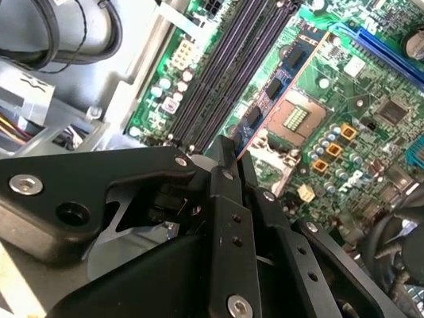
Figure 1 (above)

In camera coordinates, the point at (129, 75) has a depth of 26 cm.
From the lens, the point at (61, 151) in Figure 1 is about 22 cm away.
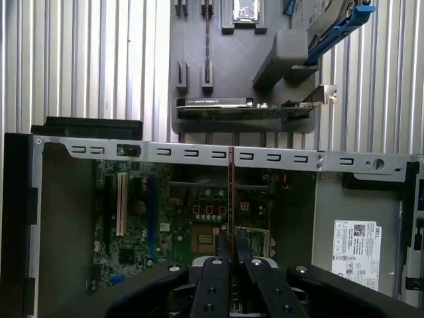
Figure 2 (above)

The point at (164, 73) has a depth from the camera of 37 cm.
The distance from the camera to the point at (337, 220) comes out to 23 cm.
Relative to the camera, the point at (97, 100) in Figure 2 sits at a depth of 37 cm.
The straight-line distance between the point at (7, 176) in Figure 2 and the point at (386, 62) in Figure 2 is 48 cm.
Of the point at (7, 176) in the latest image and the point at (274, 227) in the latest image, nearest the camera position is the point at (7, 176) in the latest image.
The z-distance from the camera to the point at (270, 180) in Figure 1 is 29 cm.
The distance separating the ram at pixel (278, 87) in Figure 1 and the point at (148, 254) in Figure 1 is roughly 10 cm.
